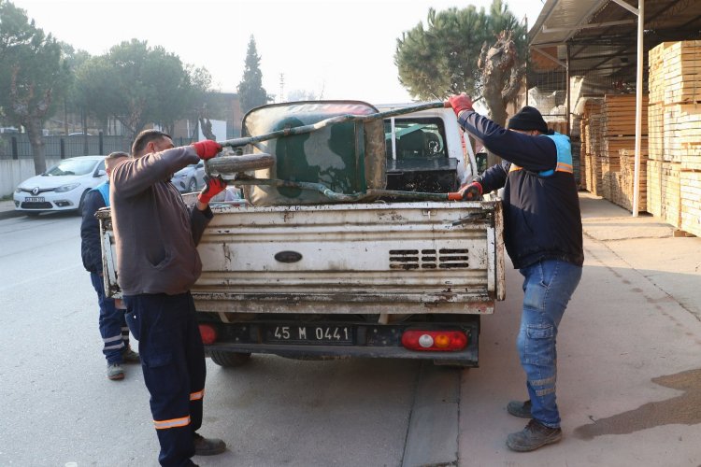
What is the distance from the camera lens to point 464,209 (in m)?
3.87

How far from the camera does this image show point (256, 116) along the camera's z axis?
16.3 ft

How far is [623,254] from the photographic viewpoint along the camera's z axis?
29.6 ft

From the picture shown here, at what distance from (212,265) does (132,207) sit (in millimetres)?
815

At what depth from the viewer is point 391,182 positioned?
6684mm

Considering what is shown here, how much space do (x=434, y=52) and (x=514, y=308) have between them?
27990 mm

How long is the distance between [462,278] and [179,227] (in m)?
1.62

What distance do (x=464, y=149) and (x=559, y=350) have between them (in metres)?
2.73

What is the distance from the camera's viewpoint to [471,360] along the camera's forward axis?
163 inches

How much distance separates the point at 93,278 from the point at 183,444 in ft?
8.08

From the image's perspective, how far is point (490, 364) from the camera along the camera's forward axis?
523 cm

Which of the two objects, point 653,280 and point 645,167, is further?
point 645,167

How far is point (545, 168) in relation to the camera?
3.72 metres

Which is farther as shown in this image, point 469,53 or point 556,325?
point 469,53

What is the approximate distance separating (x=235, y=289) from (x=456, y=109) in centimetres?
174

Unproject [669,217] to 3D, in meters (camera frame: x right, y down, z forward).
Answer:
(4.77, -0.24, 10.23)

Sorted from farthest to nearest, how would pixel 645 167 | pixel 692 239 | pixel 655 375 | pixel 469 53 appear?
pixel 469 53
pixel 645 167
pixel 692 239
pixel 655 375

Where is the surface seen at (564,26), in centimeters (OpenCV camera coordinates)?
(528, -511, 1691)

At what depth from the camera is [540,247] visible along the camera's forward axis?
3.75 metres

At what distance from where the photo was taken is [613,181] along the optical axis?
14477mm

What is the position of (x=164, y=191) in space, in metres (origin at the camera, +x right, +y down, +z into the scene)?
(-1.01, -0.23, 3.74)

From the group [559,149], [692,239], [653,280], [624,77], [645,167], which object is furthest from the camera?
[624,77]
